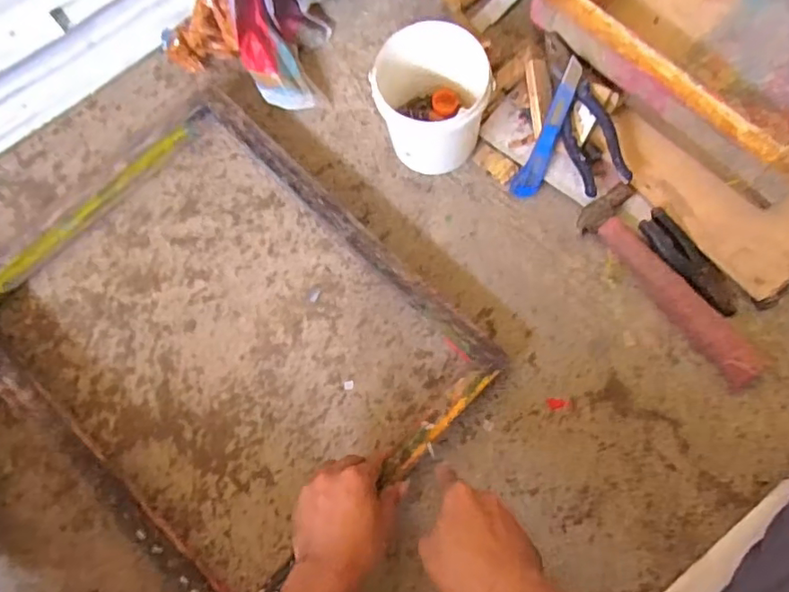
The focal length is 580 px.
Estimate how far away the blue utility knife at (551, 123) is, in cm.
69.2
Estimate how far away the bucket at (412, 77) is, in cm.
66.8
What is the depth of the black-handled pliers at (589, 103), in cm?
68.5
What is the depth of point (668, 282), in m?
0.646
